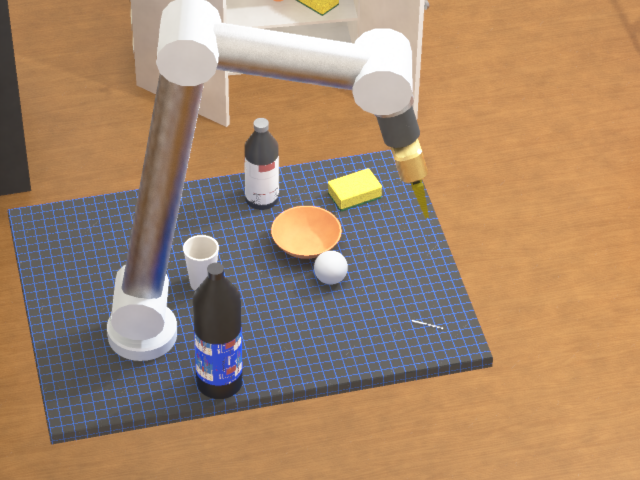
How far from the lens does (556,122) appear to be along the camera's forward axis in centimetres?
580.8

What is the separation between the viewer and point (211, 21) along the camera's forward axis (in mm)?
3402

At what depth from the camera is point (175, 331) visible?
3915 mm

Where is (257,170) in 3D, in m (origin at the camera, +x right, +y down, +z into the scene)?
(-0.127, -0.141, 4.116)

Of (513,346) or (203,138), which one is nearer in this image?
(513,346)

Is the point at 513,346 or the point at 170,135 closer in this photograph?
the point at 170,135

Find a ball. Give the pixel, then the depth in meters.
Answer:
(330, 267), 4.001 meters

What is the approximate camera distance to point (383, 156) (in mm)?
4313

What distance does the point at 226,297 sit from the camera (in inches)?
144.33

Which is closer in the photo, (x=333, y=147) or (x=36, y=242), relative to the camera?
(x=36, y=242)

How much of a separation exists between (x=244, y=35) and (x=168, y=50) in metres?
0.137

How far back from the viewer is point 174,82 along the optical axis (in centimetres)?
340.7

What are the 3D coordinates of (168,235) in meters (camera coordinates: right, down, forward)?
(-0.277, -0.008, 3.706)

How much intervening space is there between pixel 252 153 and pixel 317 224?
0.660 ft

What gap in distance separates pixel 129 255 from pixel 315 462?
1.320 meters

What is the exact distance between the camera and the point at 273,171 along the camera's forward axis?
413.1cm

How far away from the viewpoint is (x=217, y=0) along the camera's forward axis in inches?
214.98

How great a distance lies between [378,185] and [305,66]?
2.624 ft
